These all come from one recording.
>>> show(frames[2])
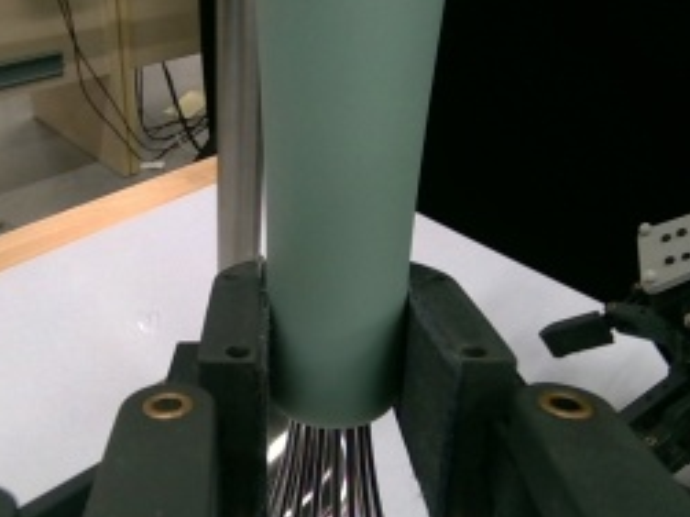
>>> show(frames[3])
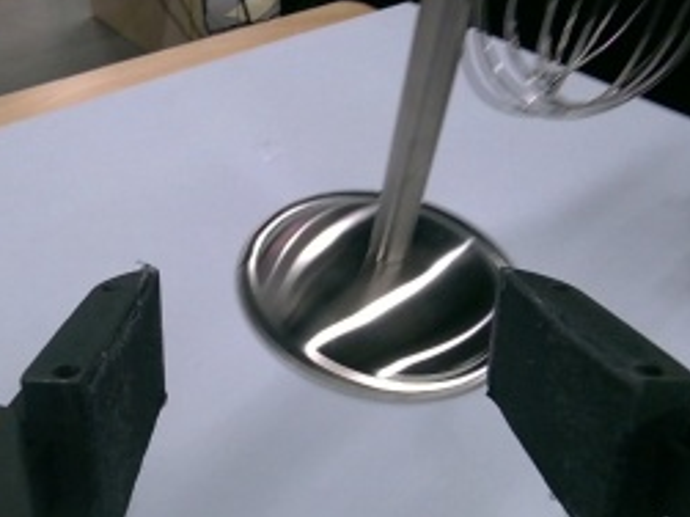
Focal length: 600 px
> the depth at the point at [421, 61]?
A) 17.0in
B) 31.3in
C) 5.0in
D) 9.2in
D) 9.2in
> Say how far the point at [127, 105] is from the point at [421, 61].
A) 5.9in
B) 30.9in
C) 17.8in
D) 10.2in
D) 10.2in
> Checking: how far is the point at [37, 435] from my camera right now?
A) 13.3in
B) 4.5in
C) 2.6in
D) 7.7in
C) 2.6in
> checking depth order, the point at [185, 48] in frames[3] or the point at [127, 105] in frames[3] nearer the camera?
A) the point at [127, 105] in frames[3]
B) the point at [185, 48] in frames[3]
A) the point at [127, 105] in frames[3]
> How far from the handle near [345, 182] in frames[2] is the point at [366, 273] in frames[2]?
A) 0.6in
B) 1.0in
A) 0.6in
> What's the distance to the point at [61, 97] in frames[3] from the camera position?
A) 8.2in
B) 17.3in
B) 17.3in
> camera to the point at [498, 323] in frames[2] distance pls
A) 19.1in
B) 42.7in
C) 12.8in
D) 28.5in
A) 19.1in
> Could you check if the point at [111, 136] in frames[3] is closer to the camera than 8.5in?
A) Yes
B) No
B) No
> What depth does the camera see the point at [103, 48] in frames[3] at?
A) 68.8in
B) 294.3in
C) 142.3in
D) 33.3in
A) 68.8in
